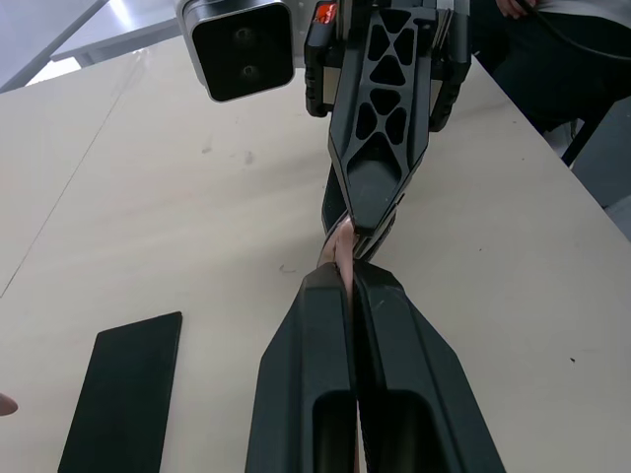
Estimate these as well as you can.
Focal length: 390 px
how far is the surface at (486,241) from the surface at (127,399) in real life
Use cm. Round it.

About 21 centimeters, straight-line.

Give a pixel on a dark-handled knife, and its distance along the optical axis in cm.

I can't find the dark-handled knife in this picture.

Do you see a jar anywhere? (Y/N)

N

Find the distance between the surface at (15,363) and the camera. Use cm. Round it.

25 centimeters from the camera.

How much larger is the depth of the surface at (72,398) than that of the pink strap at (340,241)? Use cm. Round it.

Close to 13 centimeters.

